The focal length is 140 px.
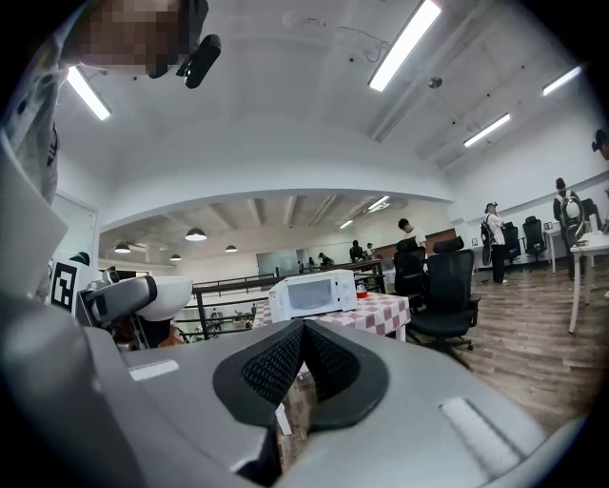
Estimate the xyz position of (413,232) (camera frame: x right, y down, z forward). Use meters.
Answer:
(2.023, -0.273, 2.283)

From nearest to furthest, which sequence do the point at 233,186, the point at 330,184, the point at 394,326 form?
the point at 394,326 < the point at 233,186 < the point at 330,184

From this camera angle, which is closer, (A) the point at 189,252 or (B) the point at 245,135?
(B) the point at 245,135

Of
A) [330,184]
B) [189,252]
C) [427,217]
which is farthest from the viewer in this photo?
[189,252]

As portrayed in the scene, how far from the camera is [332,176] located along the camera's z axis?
6.916ft

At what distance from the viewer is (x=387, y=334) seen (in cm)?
73.7

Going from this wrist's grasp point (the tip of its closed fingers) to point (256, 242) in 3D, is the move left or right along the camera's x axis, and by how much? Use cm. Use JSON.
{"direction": "left", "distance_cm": 208.5}

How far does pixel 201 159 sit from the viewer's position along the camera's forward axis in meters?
1.709

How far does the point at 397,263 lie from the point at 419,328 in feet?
3.421

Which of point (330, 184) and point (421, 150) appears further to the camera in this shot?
point (421, 150)

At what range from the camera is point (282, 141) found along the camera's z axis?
202.5 centimetres

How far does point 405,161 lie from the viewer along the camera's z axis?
2665 mm

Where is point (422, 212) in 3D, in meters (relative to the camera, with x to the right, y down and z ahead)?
(4.233, -1.250, 4.244)

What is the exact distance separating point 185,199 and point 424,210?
21.275 ft

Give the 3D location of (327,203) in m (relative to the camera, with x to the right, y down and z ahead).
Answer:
(0.915, -1.692, 5.437)

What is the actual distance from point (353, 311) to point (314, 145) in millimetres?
2511

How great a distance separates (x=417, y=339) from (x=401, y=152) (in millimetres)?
3759

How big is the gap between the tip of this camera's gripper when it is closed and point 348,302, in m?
0.831

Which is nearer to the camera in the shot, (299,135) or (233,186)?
(233,186)

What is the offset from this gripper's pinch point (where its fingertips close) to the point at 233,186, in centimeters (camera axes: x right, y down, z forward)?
(-95.8, -87.7, 165.1)

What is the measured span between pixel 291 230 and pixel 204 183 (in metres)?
4.961

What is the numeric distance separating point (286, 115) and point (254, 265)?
5267 millimetres

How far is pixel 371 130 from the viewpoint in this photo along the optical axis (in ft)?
7.945

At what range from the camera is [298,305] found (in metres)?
0.971

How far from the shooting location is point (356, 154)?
2.318m

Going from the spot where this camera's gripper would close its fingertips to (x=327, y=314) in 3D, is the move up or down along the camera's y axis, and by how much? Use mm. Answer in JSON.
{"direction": "down", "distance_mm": 373}

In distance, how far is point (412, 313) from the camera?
1.163 m
